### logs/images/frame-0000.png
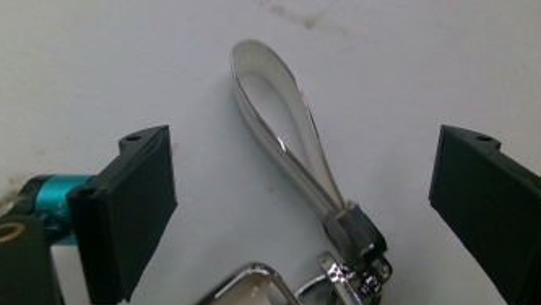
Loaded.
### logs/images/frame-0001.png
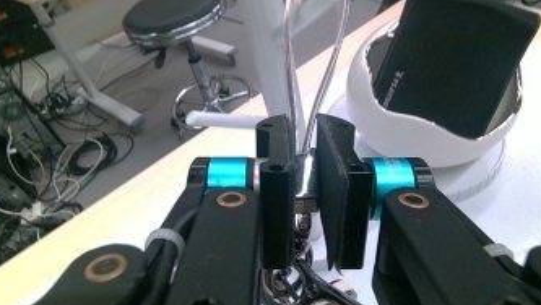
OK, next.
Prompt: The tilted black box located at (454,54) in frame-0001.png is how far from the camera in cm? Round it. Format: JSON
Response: {"result_cm": 26}

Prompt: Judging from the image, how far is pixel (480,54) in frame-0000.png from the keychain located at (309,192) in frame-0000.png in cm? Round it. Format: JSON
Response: {"result_cm": 12}

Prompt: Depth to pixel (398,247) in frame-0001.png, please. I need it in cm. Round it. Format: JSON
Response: {"result_cm": 7}

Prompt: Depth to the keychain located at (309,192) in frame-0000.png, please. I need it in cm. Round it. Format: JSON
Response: {"result_cm": 12}

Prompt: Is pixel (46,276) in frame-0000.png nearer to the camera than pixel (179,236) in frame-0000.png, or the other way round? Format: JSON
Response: {"result": "pixel (46,276) in frame-0000.png"}

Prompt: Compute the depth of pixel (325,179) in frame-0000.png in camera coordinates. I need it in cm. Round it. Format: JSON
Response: {"result_cm": 12}

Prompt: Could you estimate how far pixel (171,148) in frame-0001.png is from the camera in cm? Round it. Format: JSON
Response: {"result_cm": 134}

